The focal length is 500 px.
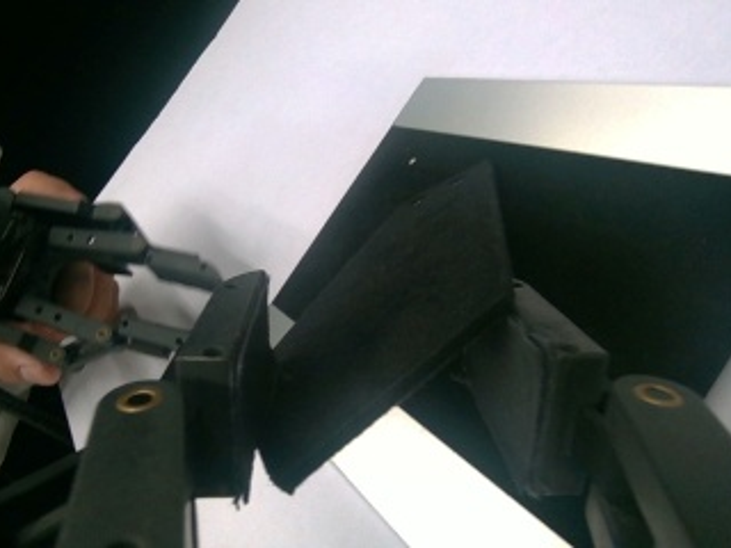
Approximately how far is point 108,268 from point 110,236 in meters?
0.04

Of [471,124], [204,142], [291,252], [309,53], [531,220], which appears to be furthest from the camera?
[204,142]

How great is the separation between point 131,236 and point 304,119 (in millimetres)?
123

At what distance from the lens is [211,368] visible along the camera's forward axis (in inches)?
2.69

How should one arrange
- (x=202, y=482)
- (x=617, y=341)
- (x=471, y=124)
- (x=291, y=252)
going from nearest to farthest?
(x=202, y=482)
(x=617, y=341)
(x=471, y=124)
(x=291, y=252)

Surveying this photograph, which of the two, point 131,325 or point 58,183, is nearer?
point 131,325

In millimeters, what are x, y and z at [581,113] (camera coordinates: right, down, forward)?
(76, -57, 180)

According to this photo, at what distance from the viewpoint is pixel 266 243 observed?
10.27 inches

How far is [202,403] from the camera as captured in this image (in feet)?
0.23

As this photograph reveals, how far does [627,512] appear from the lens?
0.214ft

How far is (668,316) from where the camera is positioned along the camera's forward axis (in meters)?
0.13

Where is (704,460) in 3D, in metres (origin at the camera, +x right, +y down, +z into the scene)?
(0.037, 0.021, 0.057)

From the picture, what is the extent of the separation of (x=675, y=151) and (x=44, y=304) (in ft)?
0.84

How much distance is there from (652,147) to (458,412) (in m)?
0.10

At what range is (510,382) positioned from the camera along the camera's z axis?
0.08 m

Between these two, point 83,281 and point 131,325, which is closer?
point 131,325

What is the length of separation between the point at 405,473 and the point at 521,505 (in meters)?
0.04

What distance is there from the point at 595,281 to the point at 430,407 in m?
0.06

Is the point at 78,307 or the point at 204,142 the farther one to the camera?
the point at 204,142

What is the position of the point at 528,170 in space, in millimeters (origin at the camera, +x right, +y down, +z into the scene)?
(58, -37, 181)

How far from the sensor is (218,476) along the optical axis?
71mm

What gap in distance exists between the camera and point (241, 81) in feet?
1.27

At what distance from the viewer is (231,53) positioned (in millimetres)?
429
